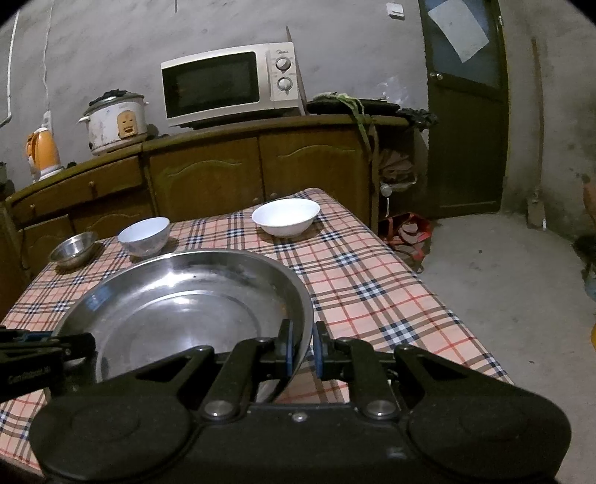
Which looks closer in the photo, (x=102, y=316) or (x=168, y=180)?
(x=102, y=316)

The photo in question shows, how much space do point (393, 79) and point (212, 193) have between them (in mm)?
1076

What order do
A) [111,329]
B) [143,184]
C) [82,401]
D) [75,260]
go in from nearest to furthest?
[82,401], [111,329], [75,260], [143,184]

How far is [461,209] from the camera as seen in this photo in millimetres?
1716

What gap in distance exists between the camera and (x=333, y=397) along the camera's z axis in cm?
24.8

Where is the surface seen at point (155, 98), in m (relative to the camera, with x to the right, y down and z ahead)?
(-0.699, -0.792, 1.053)

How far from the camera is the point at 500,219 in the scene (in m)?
1.687

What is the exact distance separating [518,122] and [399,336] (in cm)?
221.3

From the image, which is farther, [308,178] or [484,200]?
[484,200]

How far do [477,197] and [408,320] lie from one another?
73.79 inches

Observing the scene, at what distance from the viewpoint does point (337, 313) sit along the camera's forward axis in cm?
38.0

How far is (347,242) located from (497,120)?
1.881m

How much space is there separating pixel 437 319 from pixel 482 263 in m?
1.175

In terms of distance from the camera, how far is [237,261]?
9.23 inches

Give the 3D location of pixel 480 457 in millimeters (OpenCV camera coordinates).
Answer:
(34, 37, 34)

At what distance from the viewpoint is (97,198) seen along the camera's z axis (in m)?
0.764

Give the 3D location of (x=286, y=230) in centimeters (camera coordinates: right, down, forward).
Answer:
(-2.6, -6.3, 57.0)

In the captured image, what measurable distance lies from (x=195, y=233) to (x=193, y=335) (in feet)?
1.680

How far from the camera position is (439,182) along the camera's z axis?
1580 millimetres

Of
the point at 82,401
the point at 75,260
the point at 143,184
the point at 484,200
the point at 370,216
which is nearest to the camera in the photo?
the point at 82,401

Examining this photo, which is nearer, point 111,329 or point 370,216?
point 111,329

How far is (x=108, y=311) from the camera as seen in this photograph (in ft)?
0.655

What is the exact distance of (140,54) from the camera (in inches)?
36.13
